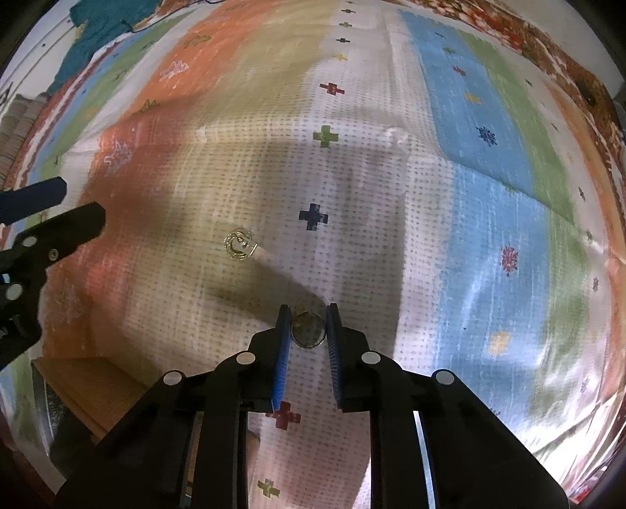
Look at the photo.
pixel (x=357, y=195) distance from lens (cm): 14
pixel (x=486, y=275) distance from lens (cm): 12
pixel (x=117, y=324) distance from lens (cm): 12
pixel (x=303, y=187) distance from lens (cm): 14
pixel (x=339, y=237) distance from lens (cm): 13
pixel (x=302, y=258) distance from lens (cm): 13
